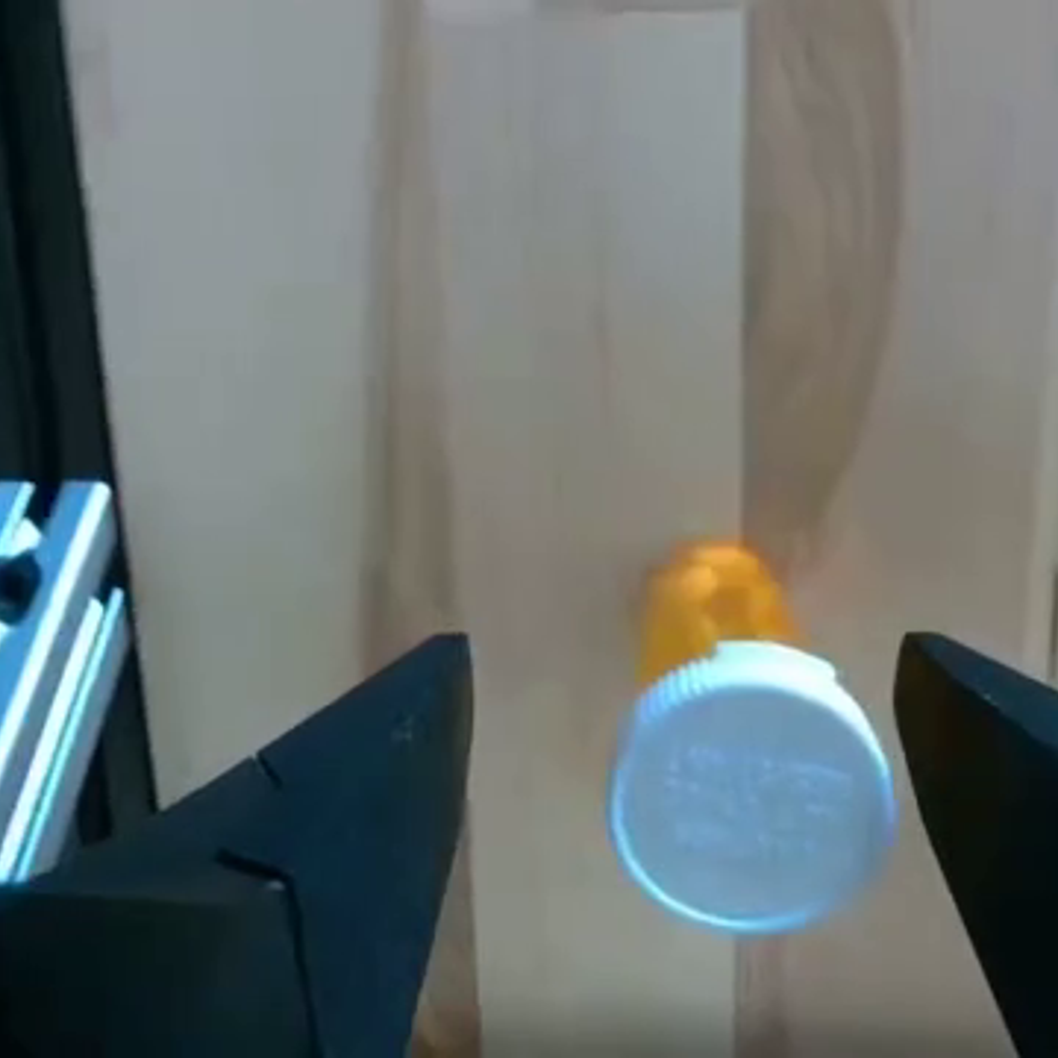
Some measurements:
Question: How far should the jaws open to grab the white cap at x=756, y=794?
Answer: 2.4 cm.

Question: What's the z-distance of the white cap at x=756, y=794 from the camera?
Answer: 8.3 cm.

